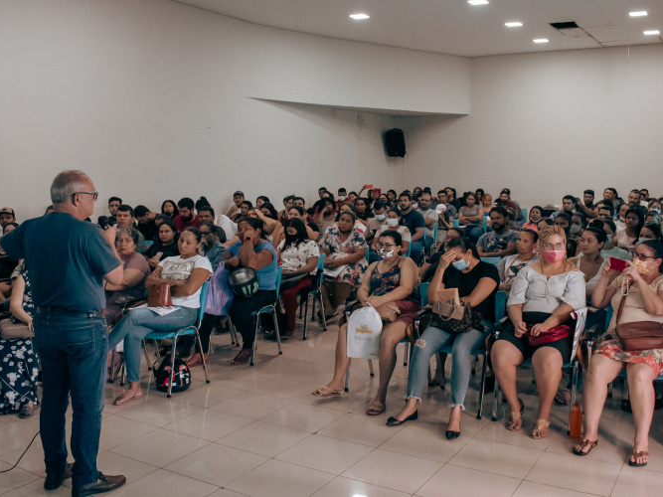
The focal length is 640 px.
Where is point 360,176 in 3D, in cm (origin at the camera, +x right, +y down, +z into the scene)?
(69, -171, 1521)

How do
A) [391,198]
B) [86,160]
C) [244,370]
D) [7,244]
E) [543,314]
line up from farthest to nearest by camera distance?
1. [391,198]
2. [86,160]
3. [244,370]
4. [543,314]
5. [7,244]

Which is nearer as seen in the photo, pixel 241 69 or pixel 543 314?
pixel 543 314

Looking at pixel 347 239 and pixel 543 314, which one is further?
pixel 347 239

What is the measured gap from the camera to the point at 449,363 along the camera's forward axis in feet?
18.3

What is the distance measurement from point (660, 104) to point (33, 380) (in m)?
13.6

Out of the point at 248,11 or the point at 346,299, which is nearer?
the point at 346,299

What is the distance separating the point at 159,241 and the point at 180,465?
3.56 m

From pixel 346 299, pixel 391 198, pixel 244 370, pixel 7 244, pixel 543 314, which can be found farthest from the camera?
pixel 391 198

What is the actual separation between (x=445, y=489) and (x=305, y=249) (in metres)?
3.61

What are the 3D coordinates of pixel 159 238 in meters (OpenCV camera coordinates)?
(-1.72, -0.10, 6.42)

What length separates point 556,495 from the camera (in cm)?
313

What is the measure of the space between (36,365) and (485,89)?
43.7 ft

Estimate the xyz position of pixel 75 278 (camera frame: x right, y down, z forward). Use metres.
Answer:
(-1.19, 0.14, 2.97)

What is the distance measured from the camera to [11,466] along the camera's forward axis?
3599 mm

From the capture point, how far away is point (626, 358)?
3745 millimetres

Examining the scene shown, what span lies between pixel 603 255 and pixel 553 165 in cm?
1000

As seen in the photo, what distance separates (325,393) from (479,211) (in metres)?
7.42

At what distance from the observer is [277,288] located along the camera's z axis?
5860mm

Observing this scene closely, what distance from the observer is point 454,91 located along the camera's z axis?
50.8ft

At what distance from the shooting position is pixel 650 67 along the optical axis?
13.8m

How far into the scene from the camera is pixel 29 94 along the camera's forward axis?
28.0 ft

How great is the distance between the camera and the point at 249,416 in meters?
4.31
